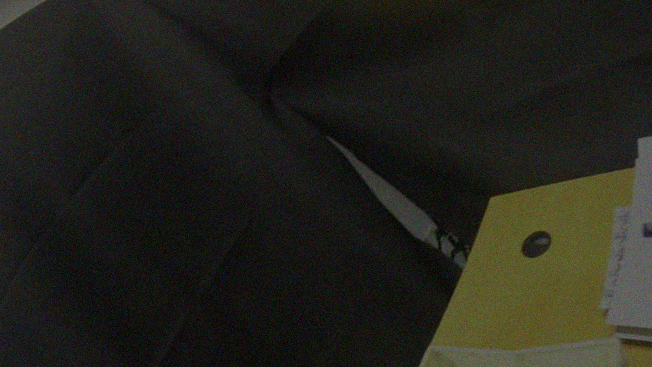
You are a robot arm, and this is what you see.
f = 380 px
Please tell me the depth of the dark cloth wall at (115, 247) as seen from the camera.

Looks like 79.8 cm.

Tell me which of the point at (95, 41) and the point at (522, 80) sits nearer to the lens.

The point at (522, 80) is closer to the camera.

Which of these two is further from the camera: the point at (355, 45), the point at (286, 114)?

The point at (286, 114), I'd say.

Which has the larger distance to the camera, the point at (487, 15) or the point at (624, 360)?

The point at (487, 15) lies farther out.

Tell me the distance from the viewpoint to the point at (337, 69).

The camera is 84.2 cm from the point at (337, 69).

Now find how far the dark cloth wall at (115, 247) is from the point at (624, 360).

The distance is about 94.7 cm.

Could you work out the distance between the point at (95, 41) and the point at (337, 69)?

Close to 74.1 cm.

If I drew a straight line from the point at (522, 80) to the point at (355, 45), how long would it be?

Approximately 34.3 cm.

